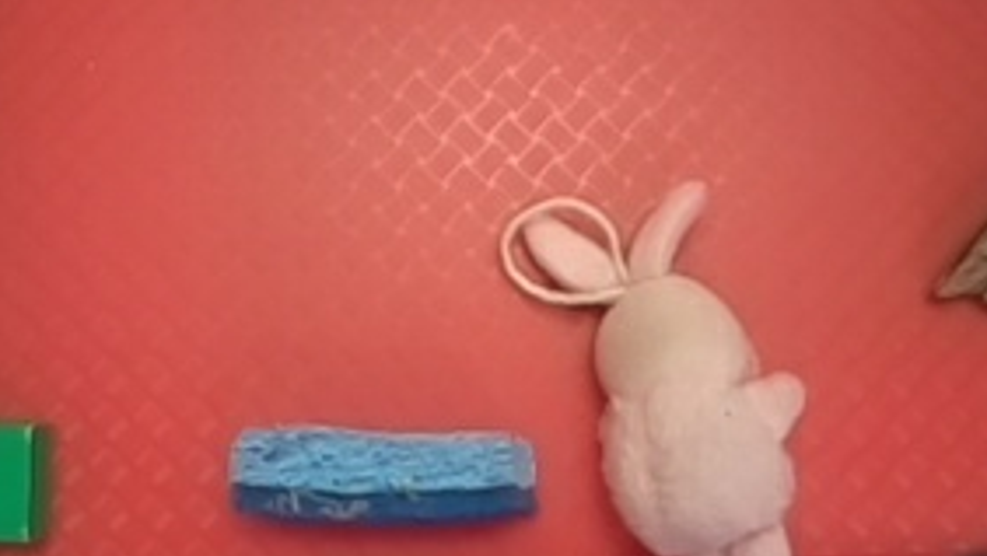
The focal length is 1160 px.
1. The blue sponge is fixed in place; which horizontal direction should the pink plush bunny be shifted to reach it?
left
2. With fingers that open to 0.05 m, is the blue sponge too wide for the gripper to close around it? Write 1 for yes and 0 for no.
0
